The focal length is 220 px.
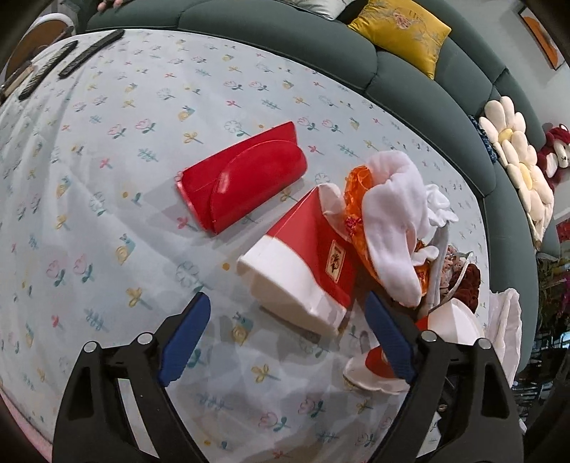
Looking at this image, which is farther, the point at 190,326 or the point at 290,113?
the point at 290,113

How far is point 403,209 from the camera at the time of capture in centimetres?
10.3

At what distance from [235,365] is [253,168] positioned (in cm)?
12.8

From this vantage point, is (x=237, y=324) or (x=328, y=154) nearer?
(x=237, y=324)

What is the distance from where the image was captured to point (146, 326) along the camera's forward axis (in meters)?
0.111

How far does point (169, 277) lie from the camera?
0.127 m

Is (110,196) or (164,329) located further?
(110,196)

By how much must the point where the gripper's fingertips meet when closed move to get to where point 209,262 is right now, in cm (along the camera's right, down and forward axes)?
(-5.1, -1.4, 0.9)

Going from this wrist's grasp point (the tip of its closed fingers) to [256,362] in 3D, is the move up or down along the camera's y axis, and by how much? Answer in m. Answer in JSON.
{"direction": "down", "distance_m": 0.052}

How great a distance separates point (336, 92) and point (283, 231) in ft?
0.833

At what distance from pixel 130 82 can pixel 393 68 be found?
2.599 feet

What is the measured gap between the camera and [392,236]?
10.5 cm

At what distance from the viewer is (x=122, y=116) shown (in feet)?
0.492

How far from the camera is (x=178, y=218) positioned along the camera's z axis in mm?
142

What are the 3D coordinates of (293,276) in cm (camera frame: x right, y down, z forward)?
(0.4, 2.3, 11.0)

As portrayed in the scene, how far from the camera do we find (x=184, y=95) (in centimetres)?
17.9

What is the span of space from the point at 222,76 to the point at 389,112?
569 millimetres

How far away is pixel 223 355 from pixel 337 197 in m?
0.128

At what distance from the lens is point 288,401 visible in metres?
0.120

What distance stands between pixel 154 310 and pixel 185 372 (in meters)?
0.045

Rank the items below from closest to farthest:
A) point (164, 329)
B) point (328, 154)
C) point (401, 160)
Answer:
point (164, 329)
point (401, 160)
point (328, 154)

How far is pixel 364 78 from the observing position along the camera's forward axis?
52.0 centimetres

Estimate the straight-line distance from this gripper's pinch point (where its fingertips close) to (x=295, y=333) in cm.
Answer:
3.9

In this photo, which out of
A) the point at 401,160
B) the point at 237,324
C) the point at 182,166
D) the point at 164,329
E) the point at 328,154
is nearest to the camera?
the point at 164,329

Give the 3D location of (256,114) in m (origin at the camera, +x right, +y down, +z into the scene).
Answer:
(-0.030, -0.117, 0.197)

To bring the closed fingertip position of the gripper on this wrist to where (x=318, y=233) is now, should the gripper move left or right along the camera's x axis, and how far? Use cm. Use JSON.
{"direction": "right", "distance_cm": 2.0}

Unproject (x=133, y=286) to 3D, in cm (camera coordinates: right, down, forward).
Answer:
(-10.1, 3.7, 11.6)
